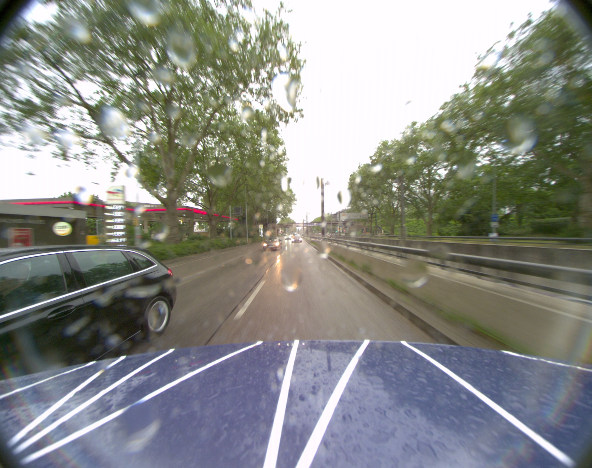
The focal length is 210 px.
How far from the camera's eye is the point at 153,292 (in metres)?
3.30

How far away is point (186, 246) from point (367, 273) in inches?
567

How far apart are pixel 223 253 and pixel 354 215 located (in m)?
48.8

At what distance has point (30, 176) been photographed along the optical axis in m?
11.9

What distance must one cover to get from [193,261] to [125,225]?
157 inches

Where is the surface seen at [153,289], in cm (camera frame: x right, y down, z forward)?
(-229, 84, 332)

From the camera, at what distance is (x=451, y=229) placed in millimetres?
63258

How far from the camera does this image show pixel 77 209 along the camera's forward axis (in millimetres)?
22995

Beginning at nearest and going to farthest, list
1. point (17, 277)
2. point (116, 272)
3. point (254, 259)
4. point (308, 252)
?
point (17, 277) → point (116, 272) → point (254, 259) → point (308, 252)

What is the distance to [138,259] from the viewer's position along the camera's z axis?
340cm

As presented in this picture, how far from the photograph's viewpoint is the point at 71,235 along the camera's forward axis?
2001 cm

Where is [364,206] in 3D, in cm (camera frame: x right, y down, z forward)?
(2136, -958, 6589)

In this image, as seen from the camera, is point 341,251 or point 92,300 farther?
point 341,251

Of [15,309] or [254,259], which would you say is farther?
[254,259]

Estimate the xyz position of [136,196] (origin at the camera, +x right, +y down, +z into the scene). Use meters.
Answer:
(-8.37, -2.08, 10.81)

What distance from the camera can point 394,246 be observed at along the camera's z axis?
21.9m

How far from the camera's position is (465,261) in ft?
41.3

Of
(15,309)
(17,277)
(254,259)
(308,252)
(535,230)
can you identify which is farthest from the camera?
(535,230)

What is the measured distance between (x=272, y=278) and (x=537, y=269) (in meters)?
11.2

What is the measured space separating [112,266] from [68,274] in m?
0.63

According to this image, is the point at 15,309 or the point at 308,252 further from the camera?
the point at 308,252

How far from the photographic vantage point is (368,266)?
22.6 feet

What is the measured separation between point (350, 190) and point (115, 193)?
49097 millimetres
